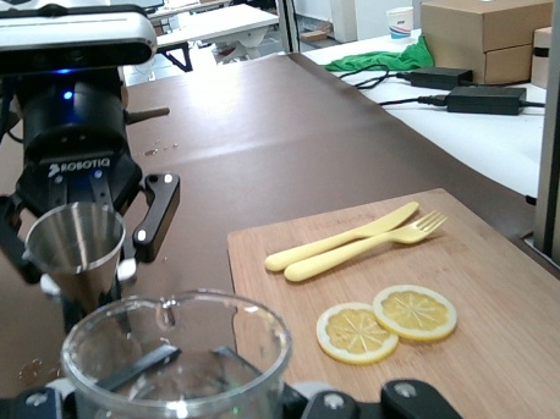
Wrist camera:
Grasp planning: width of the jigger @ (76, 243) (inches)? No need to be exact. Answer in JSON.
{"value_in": 2}
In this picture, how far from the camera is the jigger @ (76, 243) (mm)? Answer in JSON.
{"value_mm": 248}
